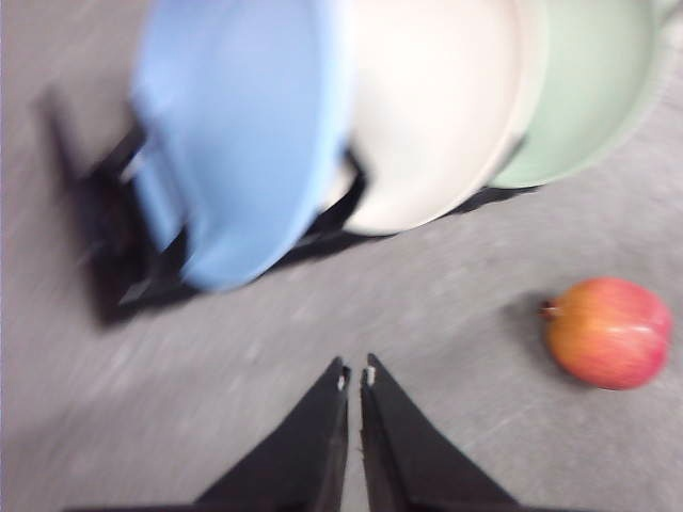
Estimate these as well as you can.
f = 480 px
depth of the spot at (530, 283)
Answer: Approximately 41.5 cm.
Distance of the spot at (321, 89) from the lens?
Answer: Estimated at 22.8 cm.
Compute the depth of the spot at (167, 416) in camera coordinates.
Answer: Somewhere near 28.2 cm.
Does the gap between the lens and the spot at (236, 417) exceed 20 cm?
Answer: Yep
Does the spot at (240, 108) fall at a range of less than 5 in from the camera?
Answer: Nope
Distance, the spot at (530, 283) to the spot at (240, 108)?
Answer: About 27.4 cm apart.
